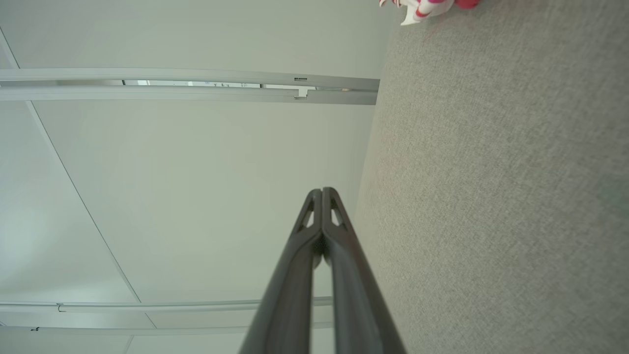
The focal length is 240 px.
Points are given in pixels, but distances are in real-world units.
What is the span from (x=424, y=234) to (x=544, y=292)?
109mm

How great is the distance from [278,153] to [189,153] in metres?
0.25

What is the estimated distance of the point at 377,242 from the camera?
14.25 inches

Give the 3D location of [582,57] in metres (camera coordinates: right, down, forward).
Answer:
(0.125, -0.056, 0.106)

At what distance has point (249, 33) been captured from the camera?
1.913 feet

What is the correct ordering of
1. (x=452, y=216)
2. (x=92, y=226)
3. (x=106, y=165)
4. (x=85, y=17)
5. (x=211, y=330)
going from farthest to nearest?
(x=211, y=330), (x=92, y=226), (x=106, y=165), (x=85, y=17), (x=452, y=216)

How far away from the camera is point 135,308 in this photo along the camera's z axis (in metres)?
1.01

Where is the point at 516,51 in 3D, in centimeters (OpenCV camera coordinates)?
(11.9, -7.4, 13.9)

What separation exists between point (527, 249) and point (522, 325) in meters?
0.05

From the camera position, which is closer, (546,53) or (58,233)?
(546,53)

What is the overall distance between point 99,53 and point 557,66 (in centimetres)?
80.8

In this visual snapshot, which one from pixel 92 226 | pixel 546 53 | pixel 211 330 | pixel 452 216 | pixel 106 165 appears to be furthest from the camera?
pixel 211 330

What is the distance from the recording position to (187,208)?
2.515 ft

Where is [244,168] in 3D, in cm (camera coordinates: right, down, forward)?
(-21.9, -2.2, 74.9)

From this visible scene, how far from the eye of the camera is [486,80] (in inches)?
6.35

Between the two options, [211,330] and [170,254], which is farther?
[211,330]

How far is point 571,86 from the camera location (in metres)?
0.11

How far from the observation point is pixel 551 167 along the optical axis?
0.399ft

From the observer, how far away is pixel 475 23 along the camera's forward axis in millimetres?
171

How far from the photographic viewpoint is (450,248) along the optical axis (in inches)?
7.81

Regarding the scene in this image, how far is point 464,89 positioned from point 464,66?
18 millimetres

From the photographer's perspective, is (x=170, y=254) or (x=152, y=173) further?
(x=170, y=254)

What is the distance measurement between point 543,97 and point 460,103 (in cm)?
6.4
